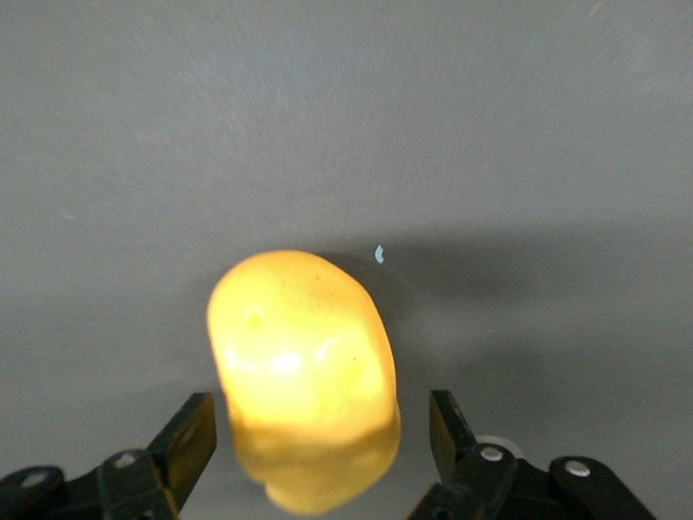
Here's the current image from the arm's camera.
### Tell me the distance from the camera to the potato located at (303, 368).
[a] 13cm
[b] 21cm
a

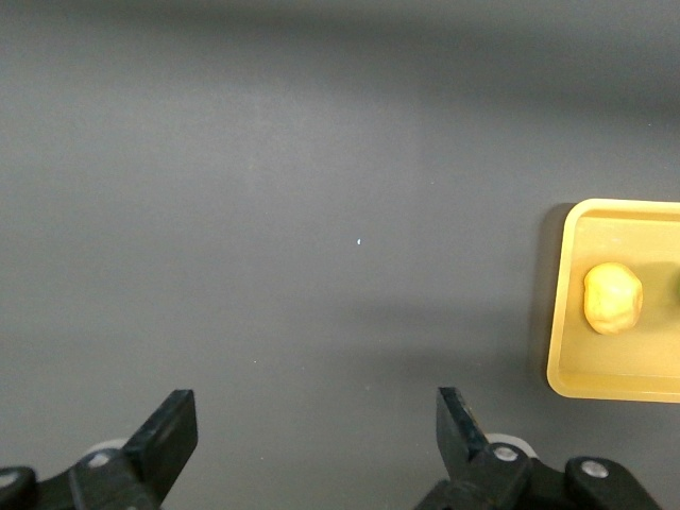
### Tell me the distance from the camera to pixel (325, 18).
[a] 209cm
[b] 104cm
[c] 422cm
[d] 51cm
d

